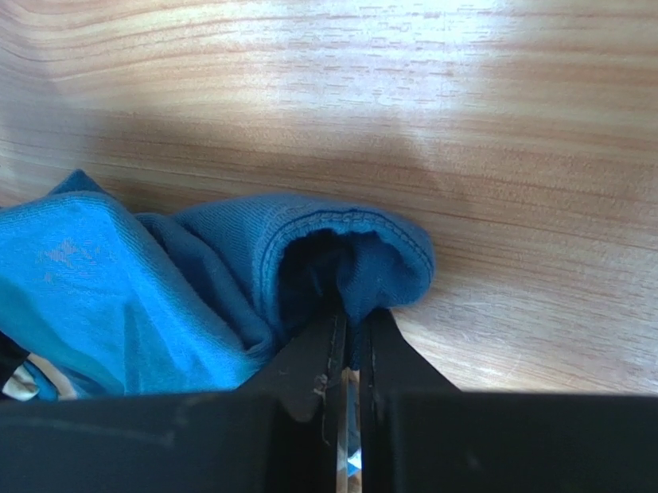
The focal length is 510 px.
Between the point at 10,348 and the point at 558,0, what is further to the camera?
the point at 10,348

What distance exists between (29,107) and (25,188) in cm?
5.6

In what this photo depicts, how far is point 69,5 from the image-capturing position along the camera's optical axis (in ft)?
0.445

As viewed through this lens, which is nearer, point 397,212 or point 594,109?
point 594,109

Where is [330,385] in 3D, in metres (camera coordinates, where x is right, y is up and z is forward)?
(0.000, -0.023, 0.084)

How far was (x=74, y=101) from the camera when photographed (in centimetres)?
16.3

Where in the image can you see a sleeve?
(366, 240)

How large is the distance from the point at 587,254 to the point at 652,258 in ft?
0.039

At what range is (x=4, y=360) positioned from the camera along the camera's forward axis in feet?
1.280

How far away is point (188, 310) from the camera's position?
127 millimetres

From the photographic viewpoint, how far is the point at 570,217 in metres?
0.100

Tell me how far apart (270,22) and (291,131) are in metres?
0.025

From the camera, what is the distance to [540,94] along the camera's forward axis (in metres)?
0.088

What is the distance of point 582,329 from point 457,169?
0.161 ft

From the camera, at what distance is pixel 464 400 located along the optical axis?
0.034 metres

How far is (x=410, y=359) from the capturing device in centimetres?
9.5

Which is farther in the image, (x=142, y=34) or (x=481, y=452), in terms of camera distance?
(x=142, y=34)

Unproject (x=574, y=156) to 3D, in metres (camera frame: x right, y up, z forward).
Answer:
(0.045, 0.017, 0.092)
